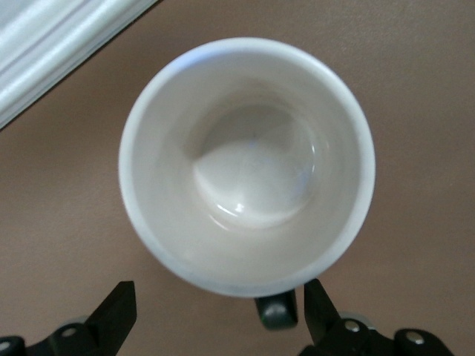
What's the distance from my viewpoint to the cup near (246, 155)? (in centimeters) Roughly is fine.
The camera is 19 cm from the cup near (246, 155).
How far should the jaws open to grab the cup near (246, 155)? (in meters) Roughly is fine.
0.10 m wide.
